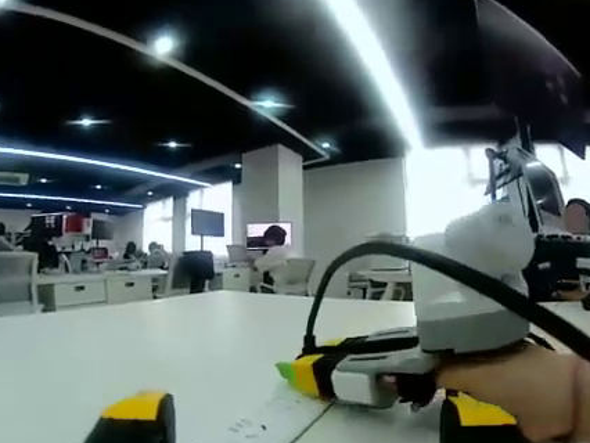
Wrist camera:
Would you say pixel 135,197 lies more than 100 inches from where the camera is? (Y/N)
Y
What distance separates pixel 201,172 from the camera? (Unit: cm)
Estimated at 597.8 centimeters.
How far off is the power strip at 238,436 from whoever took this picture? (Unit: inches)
Close to 5.8 inches.
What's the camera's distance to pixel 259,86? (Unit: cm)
Pixel 259,86 sits about 330.8 centimeters away.
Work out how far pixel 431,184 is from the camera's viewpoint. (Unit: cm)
462.8 centimeters or so.
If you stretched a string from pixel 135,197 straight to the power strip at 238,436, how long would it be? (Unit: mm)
That's roughly 6994 millimeters.
